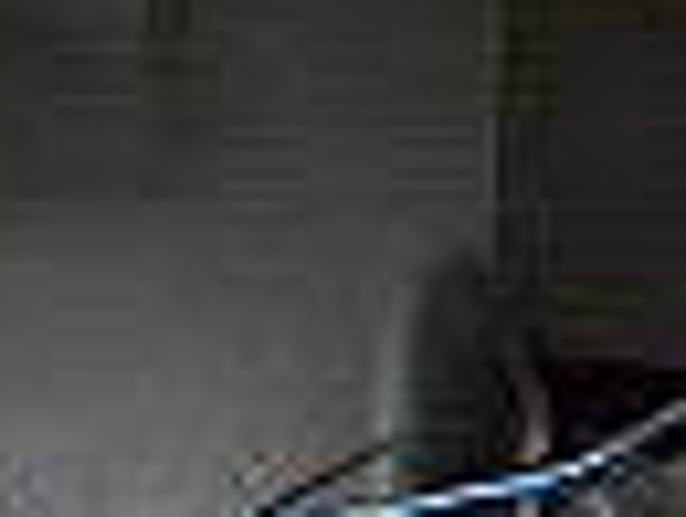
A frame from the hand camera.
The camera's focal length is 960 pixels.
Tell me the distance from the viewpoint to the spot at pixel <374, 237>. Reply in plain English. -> Looks like 35.5 cm.
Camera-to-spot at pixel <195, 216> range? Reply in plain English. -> Roughly 33.8 cm from the viewpoint.
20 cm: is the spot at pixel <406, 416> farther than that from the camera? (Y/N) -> Y.
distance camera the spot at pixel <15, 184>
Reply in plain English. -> Somewhere near 32.1 cm.
